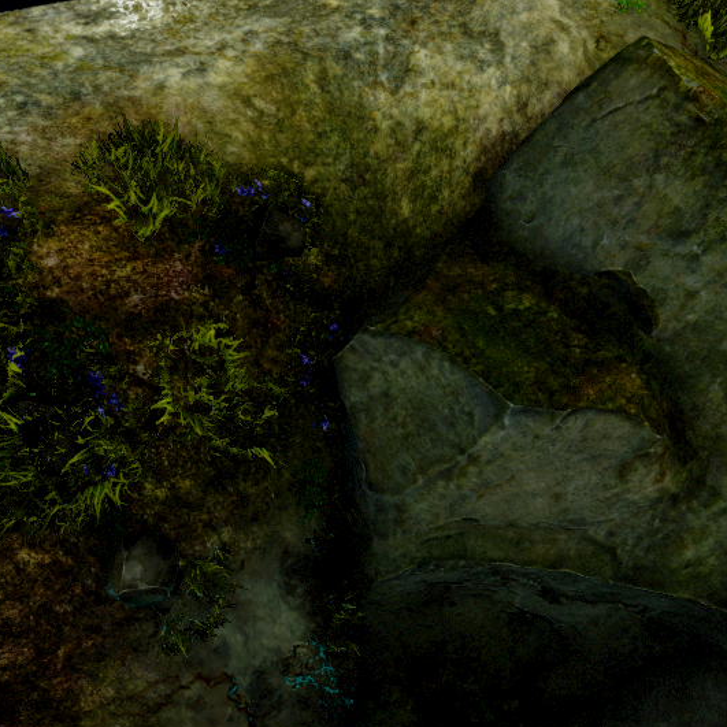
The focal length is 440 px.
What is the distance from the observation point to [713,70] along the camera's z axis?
17.3ft

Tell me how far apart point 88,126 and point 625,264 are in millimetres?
5603

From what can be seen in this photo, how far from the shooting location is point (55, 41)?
5.08 meters

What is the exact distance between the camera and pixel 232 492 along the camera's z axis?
437cm

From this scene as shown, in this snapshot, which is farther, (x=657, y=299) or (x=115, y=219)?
(x=657, y=299)

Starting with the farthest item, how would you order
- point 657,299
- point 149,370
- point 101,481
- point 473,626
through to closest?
point 473,626 > point 657,299 > point 149,370 > point 101,481

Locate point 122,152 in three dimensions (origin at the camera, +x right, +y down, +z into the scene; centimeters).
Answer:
(-236, -205, 421)

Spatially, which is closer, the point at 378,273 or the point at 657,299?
the point at 657,299

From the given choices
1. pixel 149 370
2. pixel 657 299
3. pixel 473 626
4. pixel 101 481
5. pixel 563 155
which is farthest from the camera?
pixel 473 626

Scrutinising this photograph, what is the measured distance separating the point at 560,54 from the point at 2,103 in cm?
639

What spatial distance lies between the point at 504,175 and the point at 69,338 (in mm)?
5191

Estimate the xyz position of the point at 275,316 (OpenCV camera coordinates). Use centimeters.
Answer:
(-98, -51, 483)

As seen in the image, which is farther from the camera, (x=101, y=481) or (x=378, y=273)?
(x=378, y=273)

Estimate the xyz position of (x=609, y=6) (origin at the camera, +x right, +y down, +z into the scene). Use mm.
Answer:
(3201, -4666, 6196)

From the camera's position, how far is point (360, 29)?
5.84 m

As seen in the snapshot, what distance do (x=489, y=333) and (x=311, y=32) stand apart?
4.50 meters

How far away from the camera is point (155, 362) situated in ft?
12.8

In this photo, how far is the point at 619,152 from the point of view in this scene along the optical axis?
469 centimetres

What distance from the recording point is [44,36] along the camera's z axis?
16.8 feet

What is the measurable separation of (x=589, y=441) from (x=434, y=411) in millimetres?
1464

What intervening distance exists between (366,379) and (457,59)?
13.8 ft

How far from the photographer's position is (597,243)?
4835 millimetres

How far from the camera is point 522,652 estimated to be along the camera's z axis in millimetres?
7269
